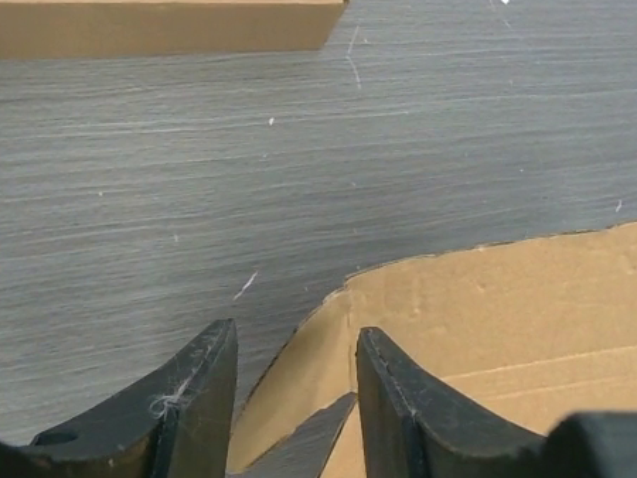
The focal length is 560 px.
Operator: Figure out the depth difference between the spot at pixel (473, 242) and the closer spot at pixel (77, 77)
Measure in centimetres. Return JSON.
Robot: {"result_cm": 6.9}
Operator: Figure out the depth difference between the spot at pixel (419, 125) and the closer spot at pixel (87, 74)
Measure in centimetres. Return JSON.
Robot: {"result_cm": 7.7}
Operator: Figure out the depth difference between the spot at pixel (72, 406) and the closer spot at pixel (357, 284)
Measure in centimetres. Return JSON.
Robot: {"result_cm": 14.9}
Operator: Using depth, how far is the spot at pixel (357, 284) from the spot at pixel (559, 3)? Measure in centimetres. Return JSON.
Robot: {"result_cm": 48.2}
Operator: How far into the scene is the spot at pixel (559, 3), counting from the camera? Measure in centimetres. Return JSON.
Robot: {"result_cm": 53.3}
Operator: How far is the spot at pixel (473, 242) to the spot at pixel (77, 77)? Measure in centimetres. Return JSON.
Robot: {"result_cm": 31.1}
